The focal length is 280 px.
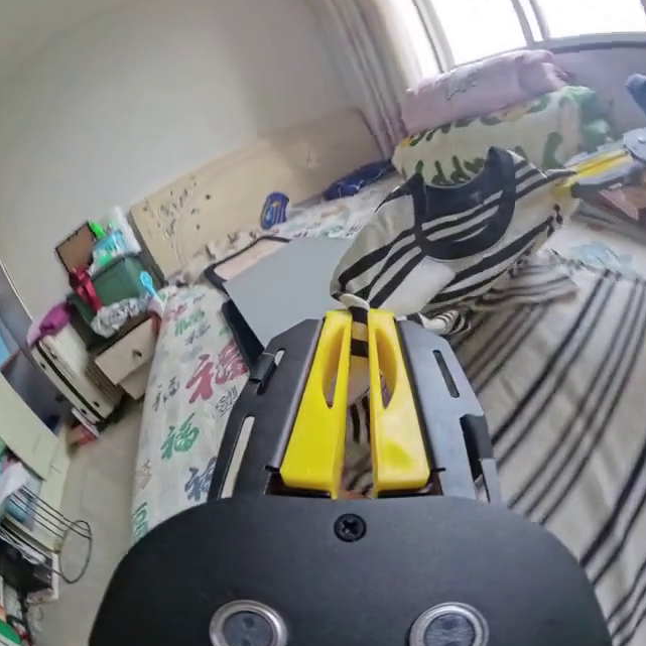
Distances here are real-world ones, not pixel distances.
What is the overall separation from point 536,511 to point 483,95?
67.57 inches

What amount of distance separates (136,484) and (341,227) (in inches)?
59.81

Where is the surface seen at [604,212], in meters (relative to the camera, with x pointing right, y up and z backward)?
(0.846, 0.332, -0.539)

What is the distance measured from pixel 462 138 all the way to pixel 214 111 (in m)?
2.30

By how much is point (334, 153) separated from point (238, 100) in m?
1.16

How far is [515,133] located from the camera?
915mm

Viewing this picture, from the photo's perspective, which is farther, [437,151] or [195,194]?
[195,194]

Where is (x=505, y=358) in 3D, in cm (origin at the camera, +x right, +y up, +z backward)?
(30.7, -6.4, -41.5)

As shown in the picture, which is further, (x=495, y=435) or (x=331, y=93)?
(x=331, y=93)

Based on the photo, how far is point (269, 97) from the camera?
2.29m

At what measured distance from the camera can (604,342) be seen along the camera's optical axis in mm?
318

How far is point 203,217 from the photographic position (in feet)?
7.98

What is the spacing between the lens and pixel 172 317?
160.4 cm

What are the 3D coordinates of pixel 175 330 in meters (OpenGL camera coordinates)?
(-0.778, -0.043, -1.400)

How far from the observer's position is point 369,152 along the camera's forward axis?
9.263 ft

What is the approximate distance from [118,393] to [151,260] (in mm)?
1249

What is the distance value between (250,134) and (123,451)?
2984 mm

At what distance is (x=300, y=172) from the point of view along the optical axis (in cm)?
265.3

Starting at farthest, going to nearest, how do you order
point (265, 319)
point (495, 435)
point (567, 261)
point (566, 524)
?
point (265, 319) > point (567, 261) > point (495, 435) > point (566, 524)

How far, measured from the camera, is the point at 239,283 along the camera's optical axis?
147.4cm

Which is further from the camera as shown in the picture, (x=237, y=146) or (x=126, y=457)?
(x=237, y=146)

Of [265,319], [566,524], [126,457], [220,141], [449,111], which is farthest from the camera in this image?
[220,141]

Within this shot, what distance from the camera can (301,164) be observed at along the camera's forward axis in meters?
2.63
